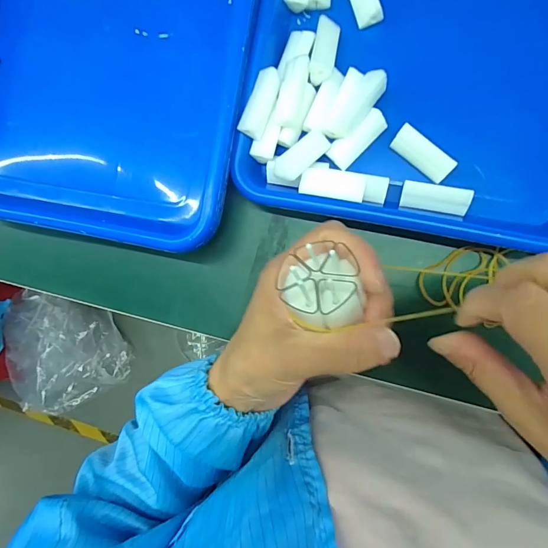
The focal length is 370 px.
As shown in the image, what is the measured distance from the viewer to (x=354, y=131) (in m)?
0.274

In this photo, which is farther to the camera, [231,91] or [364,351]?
[231,91]

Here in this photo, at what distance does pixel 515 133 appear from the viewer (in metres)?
0.272

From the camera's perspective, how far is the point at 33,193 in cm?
31.3

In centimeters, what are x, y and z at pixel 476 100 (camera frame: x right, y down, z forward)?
(15.3, -13.1, 28.2)

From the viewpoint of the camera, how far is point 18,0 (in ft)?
1.048

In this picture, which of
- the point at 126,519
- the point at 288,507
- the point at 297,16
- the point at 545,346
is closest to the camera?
the point at 545,346

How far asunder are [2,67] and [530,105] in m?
0.430

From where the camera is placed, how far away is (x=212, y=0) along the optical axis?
0.288 metres

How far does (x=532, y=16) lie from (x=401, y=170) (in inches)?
5.81

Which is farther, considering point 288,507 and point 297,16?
point 297,16

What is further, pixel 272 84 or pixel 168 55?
pixel 168 55

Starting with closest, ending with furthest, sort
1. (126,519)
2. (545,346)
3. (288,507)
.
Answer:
(545,346) → (288,507) → (126,519)

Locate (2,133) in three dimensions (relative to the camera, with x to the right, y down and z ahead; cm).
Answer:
(-23.8, -12.3, 32.8)

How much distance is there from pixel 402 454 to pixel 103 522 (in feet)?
0.672

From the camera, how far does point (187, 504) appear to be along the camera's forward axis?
10.06 inches

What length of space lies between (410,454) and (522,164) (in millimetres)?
219

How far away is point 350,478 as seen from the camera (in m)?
0.208

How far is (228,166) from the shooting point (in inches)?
10.86

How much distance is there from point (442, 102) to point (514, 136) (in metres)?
0.057

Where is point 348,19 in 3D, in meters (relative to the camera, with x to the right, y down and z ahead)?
(0.056, -0.194, 0.284)

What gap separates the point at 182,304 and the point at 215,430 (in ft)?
0.367

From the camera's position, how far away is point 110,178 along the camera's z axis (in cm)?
30.3
